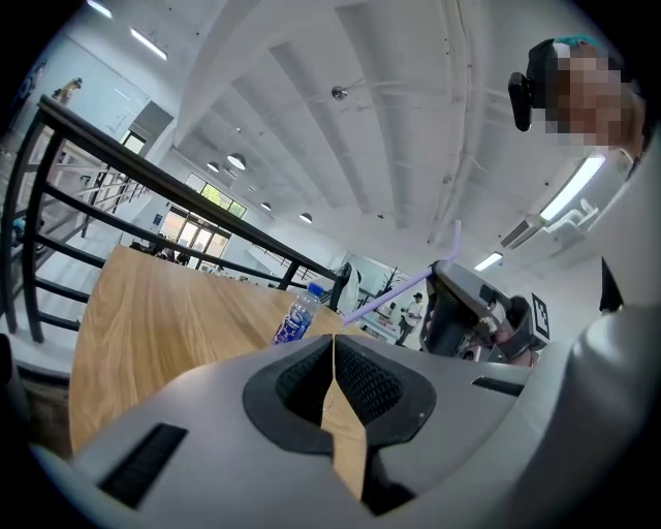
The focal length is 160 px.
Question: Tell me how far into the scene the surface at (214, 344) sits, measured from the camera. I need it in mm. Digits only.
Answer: 267

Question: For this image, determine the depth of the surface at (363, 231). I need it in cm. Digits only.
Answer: 584

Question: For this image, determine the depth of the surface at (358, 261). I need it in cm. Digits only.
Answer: 579

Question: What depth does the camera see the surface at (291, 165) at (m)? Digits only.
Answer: 4.71

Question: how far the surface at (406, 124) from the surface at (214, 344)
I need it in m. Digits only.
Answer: 3.52

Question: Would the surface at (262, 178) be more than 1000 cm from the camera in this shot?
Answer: Nope

